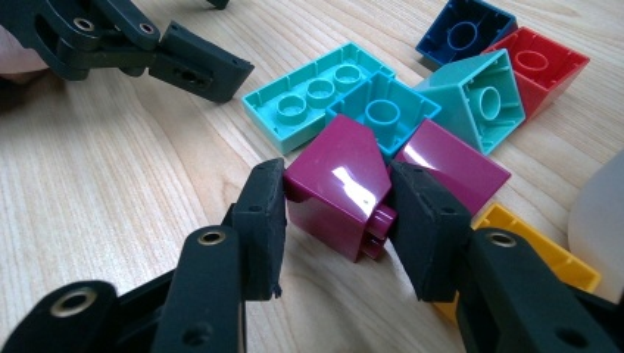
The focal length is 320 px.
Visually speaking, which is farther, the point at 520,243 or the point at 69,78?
the point at 69,78

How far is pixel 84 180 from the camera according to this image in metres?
0.14

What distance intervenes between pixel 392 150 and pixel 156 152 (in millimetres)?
104

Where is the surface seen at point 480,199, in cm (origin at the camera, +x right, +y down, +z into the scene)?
(5.1, 0.7, 9.6)

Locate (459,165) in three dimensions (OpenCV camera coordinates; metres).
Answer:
(0.046, -0.003, 0.099)

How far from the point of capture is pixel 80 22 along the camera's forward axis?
0.333 ft

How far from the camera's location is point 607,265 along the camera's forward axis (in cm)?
8.6

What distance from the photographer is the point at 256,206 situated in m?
0.07

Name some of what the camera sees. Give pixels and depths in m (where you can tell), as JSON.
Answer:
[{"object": "yellow brick", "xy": [540, 253]}, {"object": "dark blue brick", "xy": [464, 30], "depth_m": 0.152}, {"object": "red brick", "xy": [540, 66], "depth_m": 0.136}, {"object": "magenta sloped brick", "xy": [337, 193], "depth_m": 0.085}]

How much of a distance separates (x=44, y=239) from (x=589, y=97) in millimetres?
244

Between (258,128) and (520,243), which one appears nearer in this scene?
(520,243)

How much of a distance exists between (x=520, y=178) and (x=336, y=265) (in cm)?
8.3

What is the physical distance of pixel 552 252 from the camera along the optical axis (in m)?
0.09

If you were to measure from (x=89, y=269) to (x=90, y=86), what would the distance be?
10.7 centimetres

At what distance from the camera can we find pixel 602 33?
0.581ft

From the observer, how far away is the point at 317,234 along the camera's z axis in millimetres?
114

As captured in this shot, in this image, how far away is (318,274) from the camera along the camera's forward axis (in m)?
0.11

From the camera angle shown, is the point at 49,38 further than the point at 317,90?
No
